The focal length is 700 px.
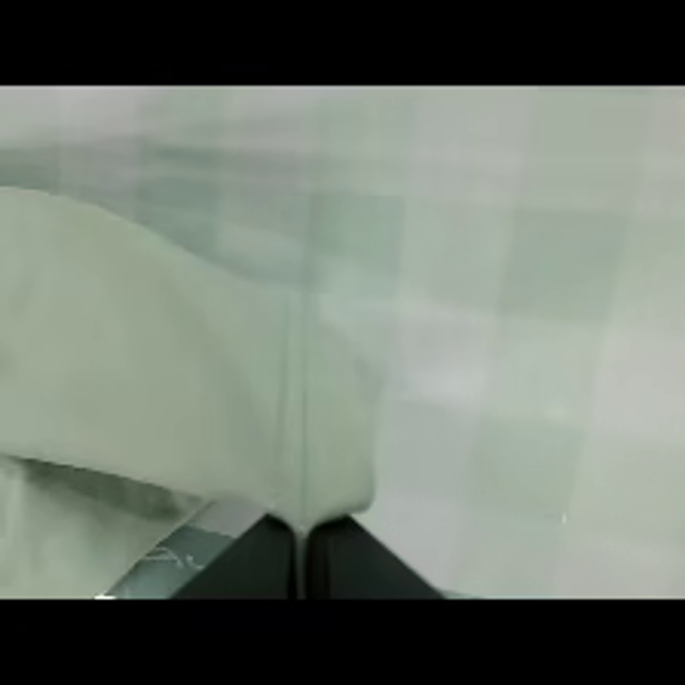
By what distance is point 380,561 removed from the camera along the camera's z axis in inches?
5.81

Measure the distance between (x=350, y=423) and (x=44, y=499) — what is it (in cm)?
15.3

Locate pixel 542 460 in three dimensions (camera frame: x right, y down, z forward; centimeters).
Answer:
(9.7, 3.1, 27.6)

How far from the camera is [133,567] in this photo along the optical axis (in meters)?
0.332

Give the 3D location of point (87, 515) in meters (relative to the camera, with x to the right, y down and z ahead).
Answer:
(-0.099, 0.064, 0.332)

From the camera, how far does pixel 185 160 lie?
0.957 feet

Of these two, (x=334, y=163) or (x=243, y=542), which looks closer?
(x=243, y=542)

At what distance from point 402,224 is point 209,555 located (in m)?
0.171

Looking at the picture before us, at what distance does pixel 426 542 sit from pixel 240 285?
0.136 m

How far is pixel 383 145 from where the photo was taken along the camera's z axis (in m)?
0.265

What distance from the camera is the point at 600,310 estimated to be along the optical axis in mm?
255

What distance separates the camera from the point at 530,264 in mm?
259

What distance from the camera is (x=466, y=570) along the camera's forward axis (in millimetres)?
299

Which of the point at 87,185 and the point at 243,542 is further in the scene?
the point at 87,185

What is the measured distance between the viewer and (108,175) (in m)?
0.305

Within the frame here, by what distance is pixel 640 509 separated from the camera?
10.58 inches

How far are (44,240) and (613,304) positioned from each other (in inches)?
9.43

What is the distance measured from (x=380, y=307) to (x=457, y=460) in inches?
2.76

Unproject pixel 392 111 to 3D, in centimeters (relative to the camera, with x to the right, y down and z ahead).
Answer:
(3.6, -10.0, 26.1)

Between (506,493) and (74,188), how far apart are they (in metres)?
0.227
